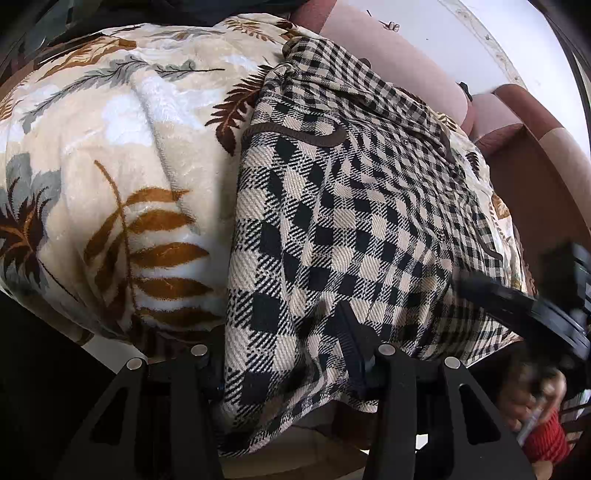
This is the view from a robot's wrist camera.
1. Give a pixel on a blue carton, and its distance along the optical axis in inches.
no blue carton in view
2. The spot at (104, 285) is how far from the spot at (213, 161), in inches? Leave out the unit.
4.1
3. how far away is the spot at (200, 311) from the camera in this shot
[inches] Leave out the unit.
4.7
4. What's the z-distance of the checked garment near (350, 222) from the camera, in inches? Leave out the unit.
5.6
